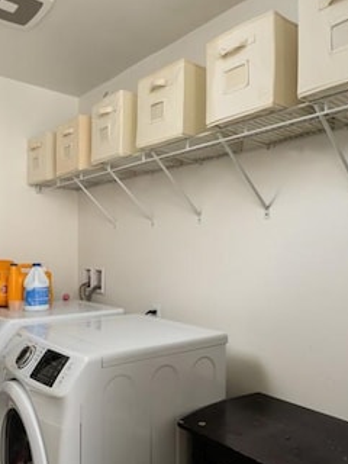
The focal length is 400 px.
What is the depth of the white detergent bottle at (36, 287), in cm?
238.3
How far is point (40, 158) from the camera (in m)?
2.730
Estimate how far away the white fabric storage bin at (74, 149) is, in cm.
233.2
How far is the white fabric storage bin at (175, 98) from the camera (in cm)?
168.0
